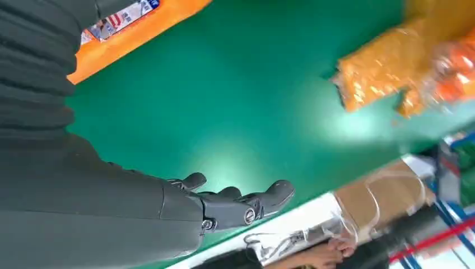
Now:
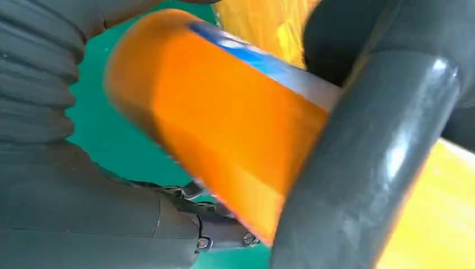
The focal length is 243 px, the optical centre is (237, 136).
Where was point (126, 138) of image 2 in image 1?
out of view
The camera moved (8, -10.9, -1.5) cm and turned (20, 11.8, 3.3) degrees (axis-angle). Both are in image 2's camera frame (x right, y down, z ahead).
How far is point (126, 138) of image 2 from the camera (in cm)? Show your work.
In image 1: out of view, so can't triangulate
Estimated depth ≈ 25.1 cm
